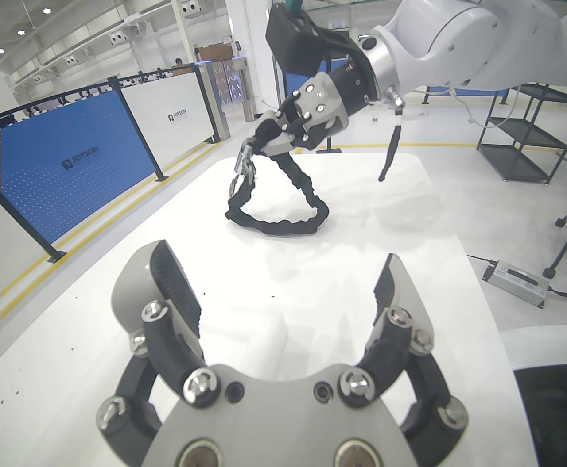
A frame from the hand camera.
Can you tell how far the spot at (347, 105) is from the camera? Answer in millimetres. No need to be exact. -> 243 millimetres
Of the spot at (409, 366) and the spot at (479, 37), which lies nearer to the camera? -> The spot at (409, 366)
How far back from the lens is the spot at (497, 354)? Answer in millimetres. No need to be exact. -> 182 millimetres
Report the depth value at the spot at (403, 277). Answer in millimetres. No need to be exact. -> 100 millimetres
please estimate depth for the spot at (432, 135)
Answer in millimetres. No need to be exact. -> 2596 millimetres
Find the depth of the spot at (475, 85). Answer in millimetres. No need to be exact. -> 220 millimetres
